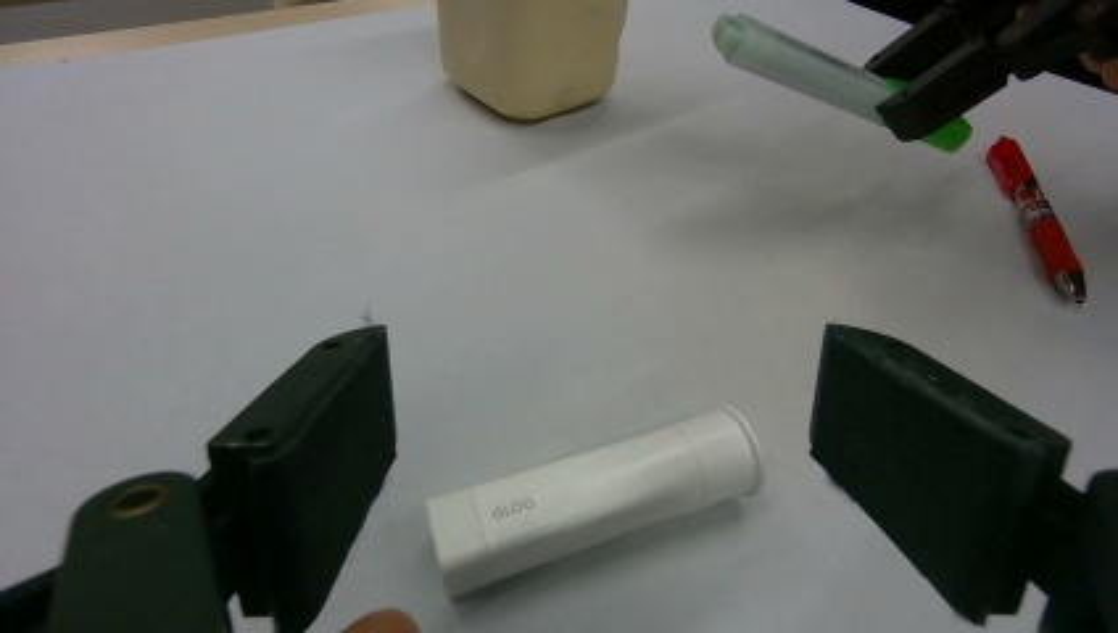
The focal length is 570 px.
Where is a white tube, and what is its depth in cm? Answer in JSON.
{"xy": [528, 518], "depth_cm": 13.6}
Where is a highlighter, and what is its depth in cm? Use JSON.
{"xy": [763, 51], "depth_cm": 22.5}
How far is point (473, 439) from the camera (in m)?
0.173
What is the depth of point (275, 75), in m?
0.333
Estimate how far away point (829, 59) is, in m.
0.231
